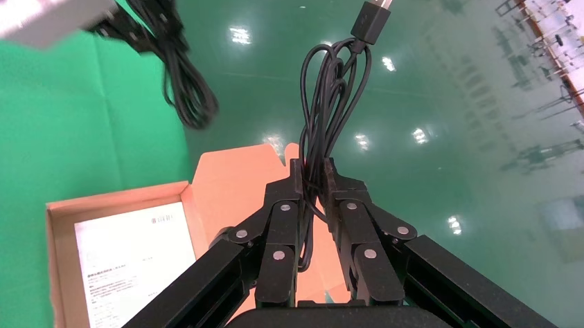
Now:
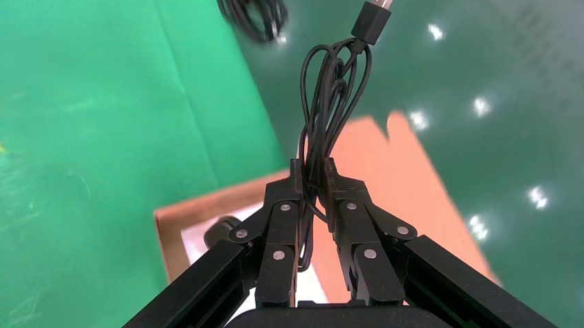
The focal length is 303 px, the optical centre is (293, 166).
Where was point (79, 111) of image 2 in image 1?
out of view
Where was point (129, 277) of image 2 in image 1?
[10, 263]
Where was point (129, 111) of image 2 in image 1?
[41, 106]
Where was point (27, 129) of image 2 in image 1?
out of view
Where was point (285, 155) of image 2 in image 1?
[192, 166]
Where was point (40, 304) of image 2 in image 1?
out of view
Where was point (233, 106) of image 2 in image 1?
[151, 115]
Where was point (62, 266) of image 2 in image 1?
out of view
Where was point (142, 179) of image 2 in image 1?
[43, 172]
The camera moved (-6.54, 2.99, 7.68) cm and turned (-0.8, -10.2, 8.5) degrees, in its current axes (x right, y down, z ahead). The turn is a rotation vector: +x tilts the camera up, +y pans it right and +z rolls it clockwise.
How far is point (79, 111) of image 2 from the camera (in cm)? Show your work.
Match in image 1: out of view, so can't triangulate
Depth: about 38.2 cm
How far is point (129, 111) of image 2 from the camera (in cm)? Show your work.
Match in image 1: (41, 106)
Lens distortion: small
Corrected for the turn = (41, 106) rotated by (0.8, 10.2, -8.5) degrees = (115, 139)
Parallax in y = 139 - 111 = 28 px
Pixels from centre = 139 - 166 = -27 px
Depth = (focal length * move down - pixels from centre * move ahead) / parallax = (303 * 2.99 - (-27) * 7.68) / 28 = (905.97 - (-207.36)) / 28 = 1113.33 / 28 = 39.8 cm
